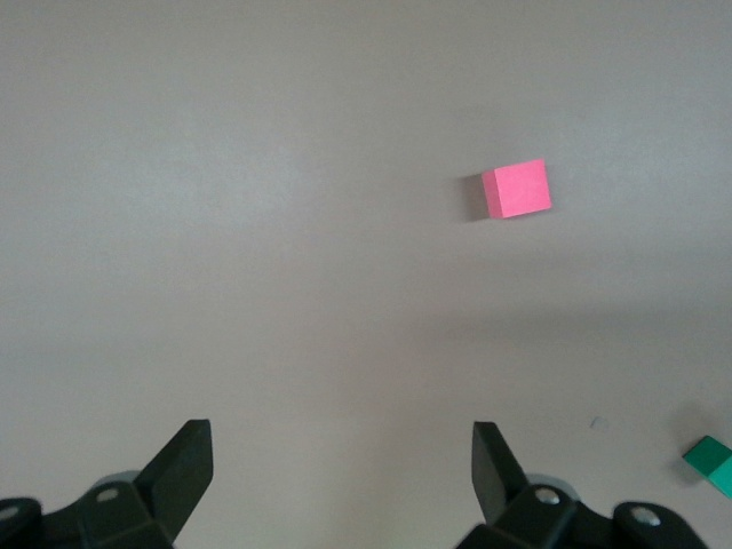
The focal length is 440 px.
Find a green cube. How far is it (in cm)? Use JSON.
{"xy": [710, 456], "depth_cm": 60.8}
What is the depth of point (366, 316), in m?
0.603
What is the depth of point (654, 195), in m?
0.581
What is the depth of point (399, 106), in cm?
56.4
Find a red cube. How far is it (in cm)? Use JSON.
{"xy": [517, 189], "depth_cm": 52.0}
